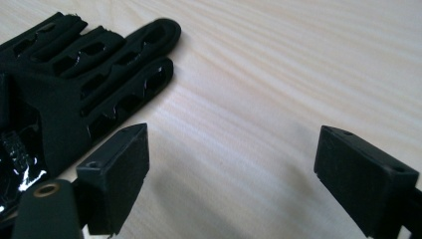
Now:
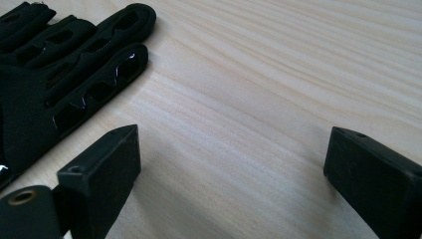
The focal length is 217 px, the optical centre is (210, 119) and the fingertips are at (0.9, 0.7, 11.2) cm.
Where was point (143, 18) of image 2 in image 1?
[170, 33]
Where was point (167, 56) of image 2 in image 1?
[190, 69]
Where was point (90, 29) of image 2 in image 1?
[119, 41]
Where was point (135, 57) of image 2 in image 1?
[163, 70]
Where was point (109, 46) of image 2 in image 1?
[139, 59]
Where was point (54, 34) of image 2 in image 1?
[86, 45]
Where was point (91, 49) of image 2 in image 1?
[121, 61]
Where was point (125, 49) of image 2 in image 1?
[154, 62]
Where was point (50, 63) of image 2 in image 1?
[83, 73]
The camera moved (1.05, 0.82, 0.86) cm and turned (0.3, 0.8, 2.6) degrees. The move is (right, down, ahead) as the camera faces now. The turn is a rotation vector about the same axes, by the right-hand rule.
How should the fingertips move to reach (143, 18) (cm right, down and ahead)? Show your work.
Same point in image 1: (170, 33)
Lens distortion: small
With the camera's turn undone = (170, 33) rotated by (-0.3, -0.8, -2.6) degrees = (163, 36)
Parallax in x = 163 - 143 = 20 px
Pixels from centre = 163 - 210 = -47 px
Depth = (focal length * move right - pixels from centre * move ahead) / parallax = (217 * 1.05 - (-47) * 0.86) / 20 = (227.85 - (-40.42)) / 20 = 268.27 / 20 = 13.4 cm
Right of the camera = (x - centre x) * depth / focal length = (143 - 210) * 13.4 / 217 = -4.1 cm
Down from the camera = (y - centre y) * depth / focal length = (18 - 119) * 13.4 / 217 = -6.2 cm
Offset = (right, down, depth) - fingertips = (-4.1, -6.2, 13.4) - (0.9, 0.7, 11.2) = (-5.0, -6.9, 2.2) cm
Would the fingertips close on that exact spot? no
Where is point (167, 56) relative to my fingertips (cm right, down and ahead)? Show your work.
Same point in image 1: (190, 69)
Lens distortion: small
With the camera's turn undone = (190, 69) rotated by (-0.3, -0.8, -2.6) degrees = (185, 71)
Parallax in x = 185 - 167 = 18 px
Pixels from centre = 185 - 210 = -25 px
Depth = (focal length * move right - pixels from centre * move ahead) / parallax = (217 * 1.05 - (-25) * 0.86) / 18 = (227.85 - (-21.5)) / 18 = 249.35 / 18 = 13.9 cm
Right of the camera = (x - centre x) * depth / focal length = (167 - 210) * 13.9 / 217 = -2.8 cm
Down from the camera = (y - centre y) * depth / focal length = (56 - 119) * 13.9 / 217 = -4.0 cm
Offset = (right, down, depth) - fingertips = (-2.8, -4.0, 13.9) - (0.9, 0.7, 11.2) = (-3.7, -4.7, 2.7) cm
Would the fingertips close on that exact spot? no
